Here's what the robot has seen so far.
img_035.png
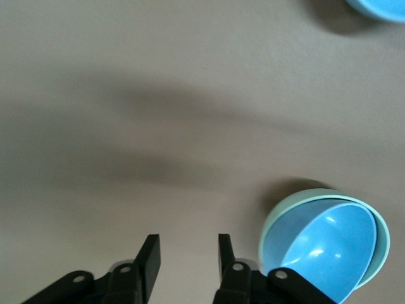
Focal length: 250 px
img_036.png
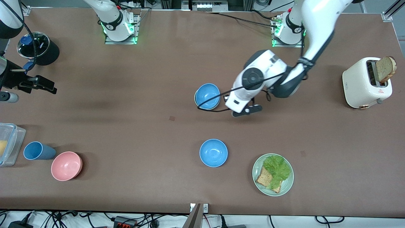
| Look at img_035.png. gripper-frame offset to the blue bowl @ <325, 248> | 16 cm to the right; 6 cm down; 12 cm forward. |
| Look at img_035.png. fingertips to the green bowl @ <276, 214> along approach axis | 9 cm. |
